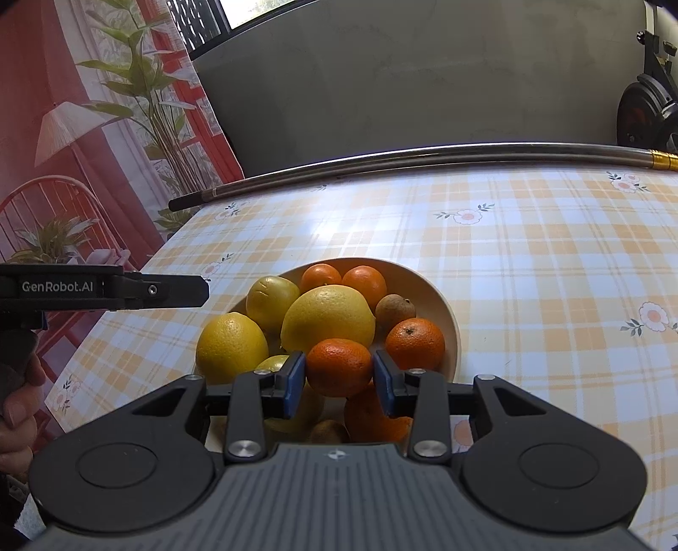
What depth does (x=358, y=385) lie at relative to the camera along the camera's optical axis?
0.130m

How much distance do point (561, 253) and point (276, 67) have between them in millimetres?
1530

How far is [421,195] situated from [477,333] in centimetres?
22.2

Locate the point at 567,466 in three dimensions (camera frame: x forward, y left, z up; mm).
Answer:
(41, -45, -36)

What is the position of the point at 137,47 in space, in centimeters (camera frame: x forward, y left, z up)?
(61.6, 60.1, 70.6)

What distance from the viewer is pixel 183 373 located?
265 millimetres

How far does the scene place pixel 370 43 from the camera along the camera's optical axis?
1079 mm

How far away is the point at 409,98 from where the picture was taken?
3.974 ft

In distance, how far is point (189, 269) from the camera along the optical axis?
16.36 inches

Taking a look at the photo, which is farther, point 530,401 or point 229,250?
point 229,250

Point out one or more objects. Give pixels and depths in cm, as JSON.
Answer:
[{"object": "fruit bowl", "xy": [448, 313], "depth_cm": 19.6}, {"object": "small orange", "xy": [339, 366], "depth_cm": 12.8}]

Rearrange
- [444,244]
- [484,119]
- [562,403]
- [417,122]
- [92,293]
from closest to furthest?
[92,293]
[562,403]
[444,244]
[484,119]
[417,122]

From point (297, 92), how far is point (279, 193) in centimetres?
112.2

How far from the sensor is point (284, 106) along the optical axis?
4.621ft

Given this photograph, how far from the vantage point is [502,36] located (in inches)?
33.72

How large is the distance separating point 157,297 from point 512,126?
1.474 m

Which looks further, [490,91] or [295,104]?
[295,104]

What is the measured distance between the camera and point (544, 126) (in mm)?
1048
